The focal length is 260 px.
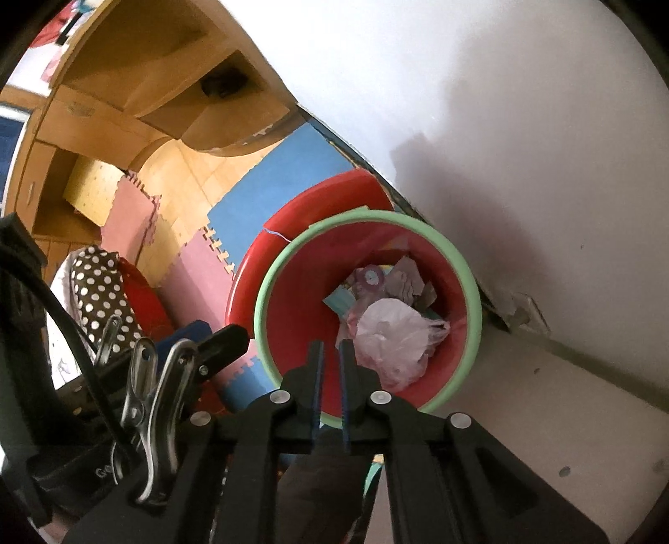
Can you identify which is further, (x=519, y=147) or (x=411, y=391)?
(x=411, y=391)

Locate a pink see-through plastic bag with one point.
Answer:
(393, 331)

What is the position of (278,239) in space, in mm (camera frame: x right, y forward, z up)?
(-72, 300, 50)

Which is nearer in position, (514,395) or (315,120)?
(514,395)

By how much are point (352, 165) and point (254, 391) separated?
850 mm

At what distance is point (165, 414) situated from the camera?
0.07 meters

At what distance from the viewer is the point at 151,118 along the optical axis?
63.6cm

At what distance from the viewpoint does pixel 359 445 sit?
0.238ft

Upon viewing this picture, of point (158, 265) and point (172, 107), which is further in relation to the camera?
point (158, 265)

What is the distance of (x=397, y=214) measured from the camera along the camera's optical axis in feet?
0.86

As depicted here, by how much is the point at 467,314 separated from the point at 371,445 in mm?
185

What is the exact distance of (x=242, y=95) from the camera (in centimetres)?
74.2

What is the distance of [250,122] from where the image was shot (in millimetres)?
731

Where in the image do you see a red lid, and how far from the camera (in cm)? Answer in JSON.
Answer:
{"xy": [301, 209], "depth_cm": 29.1}

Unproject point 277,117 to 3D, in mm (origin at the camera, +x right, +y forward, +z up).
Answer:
(-200, 705, 533)

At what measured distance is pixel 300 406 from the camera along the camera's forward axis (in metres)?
0.09

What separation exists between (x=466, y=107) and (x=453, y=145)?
73 millimetres

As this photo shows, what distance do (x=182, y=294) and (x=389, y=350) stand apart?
3.067ft

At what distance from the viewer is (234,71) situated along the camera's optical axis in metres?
0.68
